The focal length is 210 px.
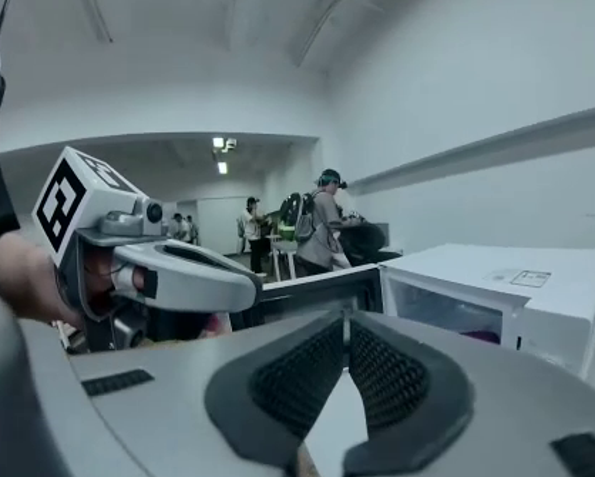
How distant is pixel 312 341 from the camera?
0.285 feet

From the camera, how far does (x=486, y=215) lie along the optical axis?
1035 millimetres

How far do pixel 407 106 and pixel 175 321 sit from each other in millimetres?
1857

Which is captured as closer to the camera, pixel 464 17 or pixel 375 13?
pixel 464 17

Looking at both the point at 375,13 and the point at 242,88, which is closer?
the point at 375,13

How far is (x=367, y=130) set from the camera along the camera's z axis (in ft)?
6.165

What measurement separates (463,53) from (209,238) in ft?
16.890

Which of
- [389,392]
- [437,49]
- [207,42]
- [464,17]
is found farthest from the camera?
[207,42]

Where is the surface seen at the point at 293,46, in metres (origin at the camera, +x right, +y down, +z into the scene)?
(-0.185, -2.480, 2.203)

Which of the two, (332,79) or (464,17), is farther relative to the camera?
(332,79)

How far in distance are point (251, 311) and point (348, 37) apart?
2.863 meters

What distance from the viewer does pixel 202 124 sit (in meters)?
2.225

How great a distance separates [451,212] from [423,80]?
103.4cm

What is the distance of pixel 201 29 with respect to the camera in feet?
6.175

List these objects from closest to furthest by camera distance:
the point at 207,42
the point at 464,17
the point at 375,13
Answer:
1. the point at 464,17
2. the point at 375,13
3. the point at 207,42

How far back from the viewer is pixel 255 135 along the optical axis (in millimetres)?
2485

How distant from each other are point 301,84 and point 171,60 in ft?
5.444

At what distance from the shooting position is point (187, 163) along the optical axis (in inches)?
177.40

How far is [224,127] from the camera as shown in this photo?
2291 mm

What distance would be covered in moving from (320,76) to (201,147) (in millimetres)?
3189

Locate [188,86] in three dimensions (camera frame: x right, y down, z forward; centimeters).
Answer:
(-135.6, -167.2, 209.0)

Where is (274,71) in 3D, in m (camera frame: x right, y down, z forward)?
(-0.406, -2.095, 2.320)

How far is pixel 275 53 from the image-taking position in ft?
7.474
